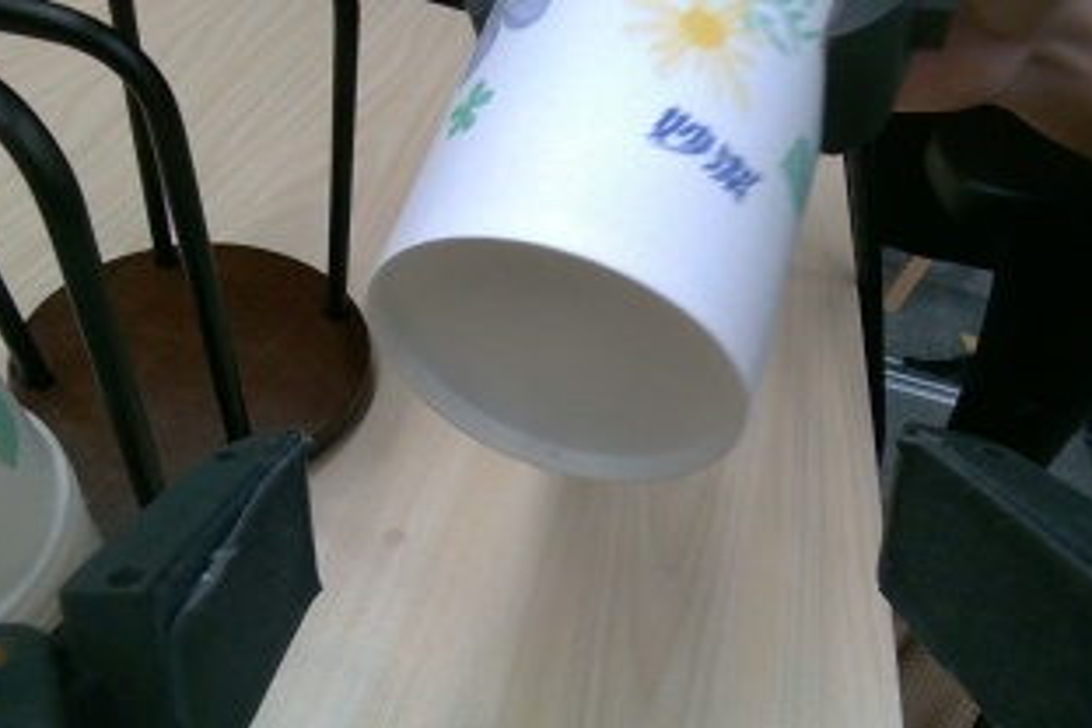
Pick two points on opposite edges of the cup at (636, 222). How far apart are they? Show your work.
True size: about 5.0 cm
Endpoints: (420, 169), (788, 259)
Size in pixels = sqrt((788 - 420)^2 + (259 - 169)^2) = 379 px
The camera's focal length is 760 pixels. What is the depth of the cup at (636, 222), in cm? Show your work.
Depth = focal length * true size / size in pixels = 760 * 5.0 / 379 = 10.0 cm
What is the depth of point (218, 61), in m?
0.39
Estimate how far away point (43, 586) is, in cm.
14.0
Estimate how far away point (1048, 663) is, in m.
0.07
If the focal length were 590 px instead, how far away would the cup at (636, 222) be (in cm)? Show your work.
Depth = focal length * true size / size in pixels = 590 * 5.0 / 379 = 7.8 cm
